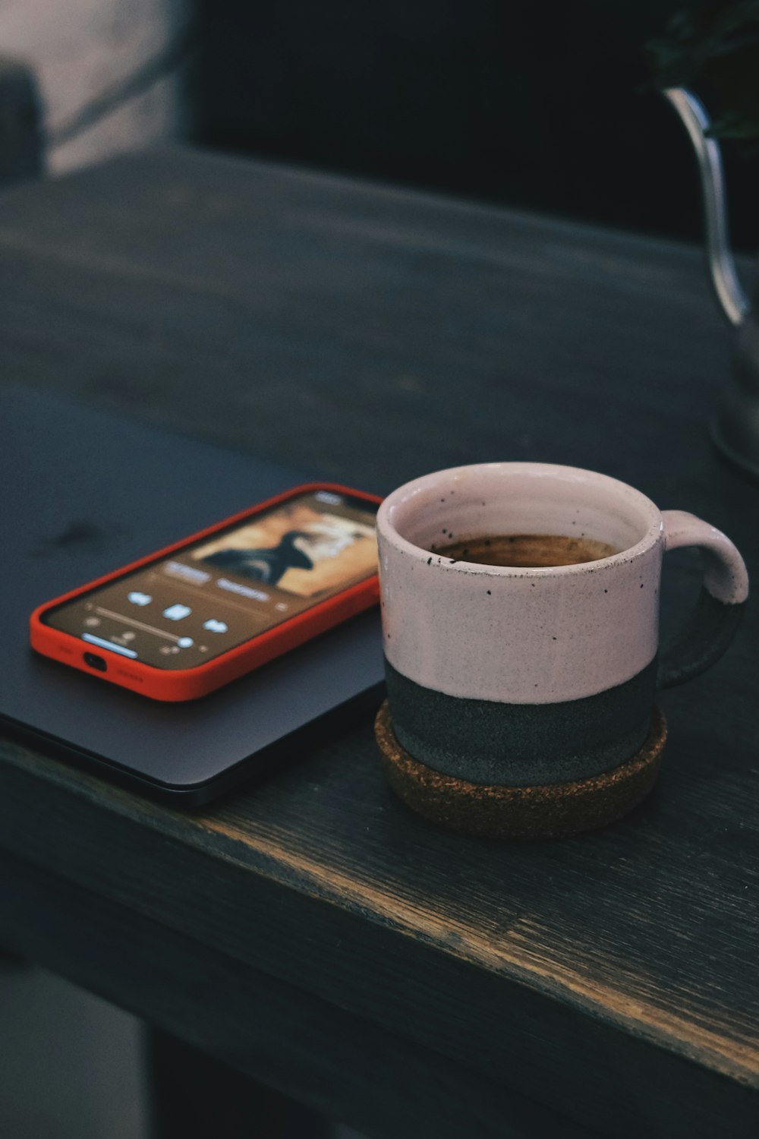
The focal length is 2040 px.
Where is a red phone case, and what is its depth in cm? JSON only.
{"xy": [228, 660], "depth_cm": 65.7}
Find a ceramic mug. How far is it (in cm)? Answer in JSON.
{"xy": [537, 623], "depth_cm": 57.3}
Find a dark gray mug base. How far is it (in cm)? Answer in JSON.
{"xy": [521, 731], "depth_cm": 58.7}
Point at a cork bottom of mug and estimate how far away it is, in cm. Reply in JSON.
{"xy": [520, 801], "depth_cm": 59.7}
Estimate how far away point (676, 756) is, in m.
0.657
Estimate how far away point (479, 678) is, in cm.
58.3
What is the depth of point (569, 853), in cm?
60.6
